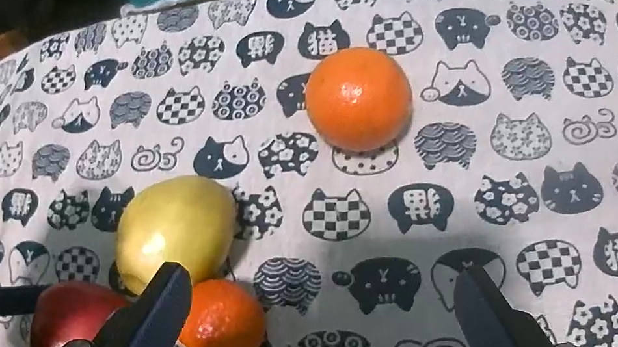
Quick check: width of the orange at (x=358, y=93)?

The orange at (x=358, y=93): about 61 mm.

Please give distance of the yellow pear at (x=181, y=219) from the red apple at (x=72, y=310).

About 76 mm apart.

